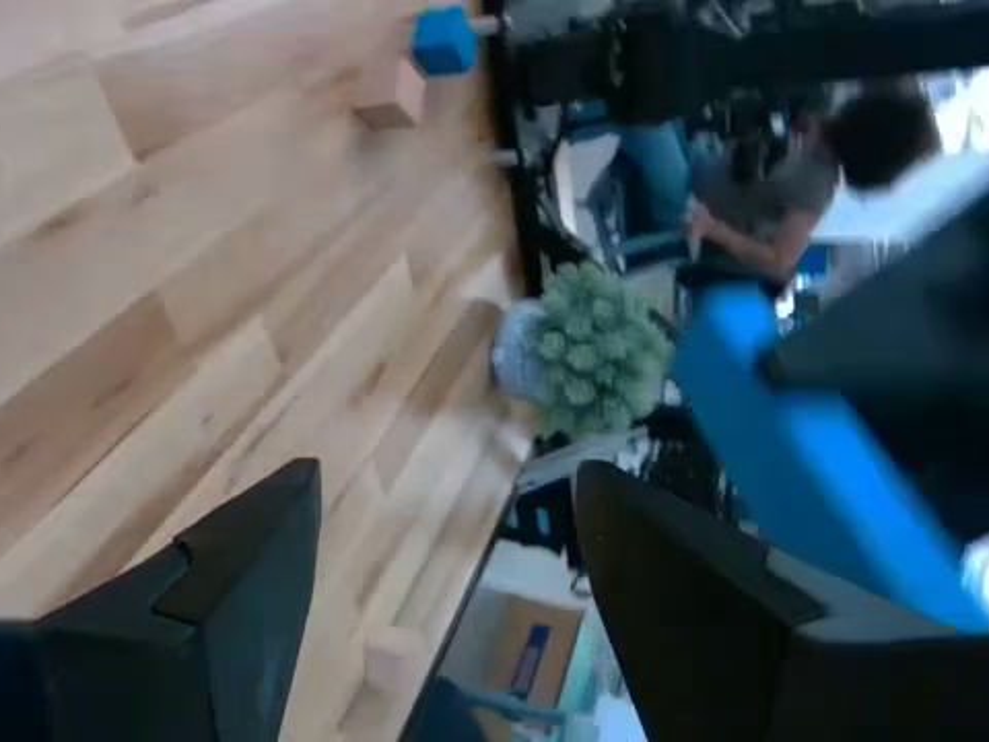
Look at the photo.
How do I get the tan cube seen at [384, 95] to the location of the blue block seen at [444, 31]? Answer in camera directions: left/right, up/down, forward/back.
[A] 3.7 centimeters left, 6.1 centimeters up, 4.8 centimeters forward
[B] 3.7 centimeters left, 6.1 centimeters down, 4.8 centimeters forward
[C] 3.7 centimeters right, 6.1 centimeters up, 4.8 centimeters forward
[D] 3.7 centimeters right, 6.1 centimeters down, 4.8 centimeters forward

C

Is the tan cube seen at [384, 95] more than 3 centimeters wide?
[A] Yes
[B] No

A

